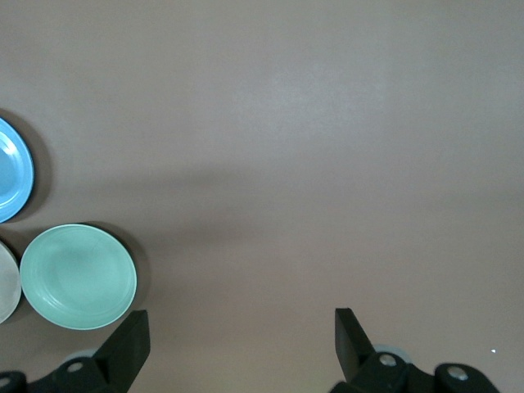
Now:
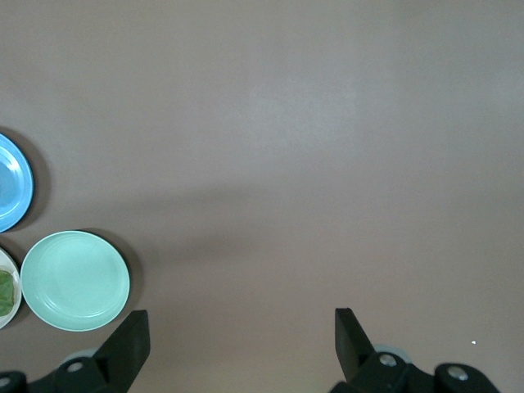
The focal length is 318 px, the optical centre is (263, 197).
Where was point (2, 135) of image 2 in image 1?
[1, 119]
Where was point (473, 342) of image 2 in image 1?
[495, 351]
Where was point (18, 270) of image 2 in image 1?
[17, 264]
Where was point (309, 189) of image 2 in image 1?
[331, 186]
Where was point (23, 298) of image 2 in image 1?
[23, 294]
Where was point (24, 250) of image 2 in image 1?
[24, 242]
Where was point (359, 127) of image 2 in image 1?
[389, 121]
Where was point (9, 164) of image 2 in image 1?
[8, 150]
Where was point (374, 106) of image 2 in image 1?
[406, 98]
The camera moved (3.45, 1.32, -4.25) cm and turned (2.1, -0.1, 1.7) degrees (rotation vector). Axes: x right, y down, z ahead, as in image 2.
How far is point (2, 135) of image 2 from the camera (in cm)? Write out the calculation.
Same point in image 1: (1, 119)
Lens distortion: small
With the camera's turn undone = (1, 119) rotated by (-2.1, 0.1, -1.7) degrees = (2, 139)
Shift in y = 139 − 135 = 4 px, too small to triangulate
Depth by eye ≈ 54.9 cm
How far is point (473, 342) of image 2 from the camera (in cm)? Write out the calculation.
Same point in image 1: (495, 351)
Lens distortion: small
With the camera's turn undone = (495, 351) rotated by (-2.1, 0.1, -1.7) degrees = (505, 359)
Shift in x = 505 − 473 = 32 px
Pixels from centre = 505 − 263 = 242 px
Depth = (focal length × move right − pixels from centre × move ahead) ÷ shift = (318 × 3.45 − 242 × (-4.25)) ÷ 32 = (1097.1 − (-1028.5)) ÷ 32 = 2125.6 ÷ 32 = 66.4 cm
